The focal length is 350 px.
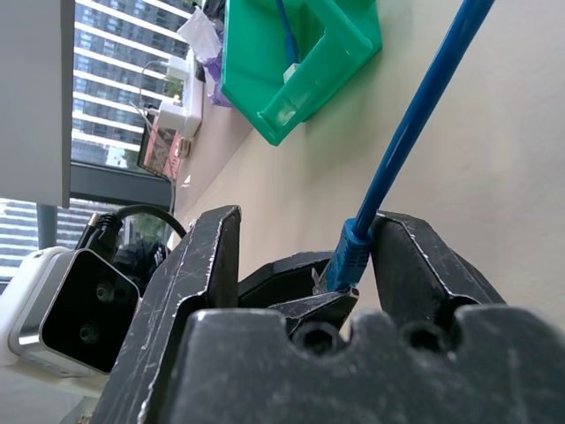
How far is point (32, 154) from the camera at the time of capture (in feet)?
3.052

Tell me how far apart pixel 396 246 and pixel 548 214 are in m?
0.082

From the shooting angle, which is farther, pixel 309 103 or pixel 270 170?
pixel 270 170

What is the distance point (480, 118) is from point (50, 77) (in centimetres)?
86.6

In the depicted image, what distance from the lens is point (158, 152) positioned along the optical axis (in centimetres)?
92.0

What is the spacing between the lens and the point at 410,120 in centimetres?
7.8

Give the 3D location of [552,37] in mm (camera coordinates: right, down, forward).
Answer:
(109, -69, 135)

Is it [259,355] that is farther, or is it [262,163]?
[262,163]

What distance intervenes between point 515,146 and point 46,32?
2.700 feet

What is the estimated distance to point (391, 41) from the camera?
0.734ft

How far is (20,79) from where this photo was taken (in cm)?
74.1

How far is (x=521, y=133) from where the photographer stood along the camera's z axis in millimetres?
140

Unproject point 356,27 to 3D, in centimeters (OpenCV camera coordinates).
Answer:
(4.8, -10.9, 20.4)

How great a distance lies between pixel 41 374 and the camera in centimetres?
13.4

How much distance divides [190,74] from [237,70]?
0.407 m

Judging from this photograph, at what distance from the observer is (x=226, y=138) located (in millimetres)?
491

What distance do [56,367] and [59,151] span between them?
0.977 metres

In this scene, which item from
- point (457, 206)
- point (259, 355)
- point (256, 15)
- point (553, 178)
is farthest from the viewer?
point (256, 15)

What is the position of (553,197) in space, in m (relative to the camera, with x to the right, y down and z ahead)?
(0.102, -0.005, 0.126)

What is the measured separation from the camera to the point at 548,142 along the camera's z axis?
0.131m

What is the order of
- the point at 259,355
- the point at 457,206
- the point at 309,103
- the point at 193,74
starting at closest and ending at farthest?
1. the point at 259,355
2. the point at 457,206
3. the point at 309,103
4. the point at 193,74

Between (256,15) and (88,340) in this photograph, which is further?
(256,15)

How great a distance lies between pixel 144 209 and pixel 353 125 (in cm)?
15.2
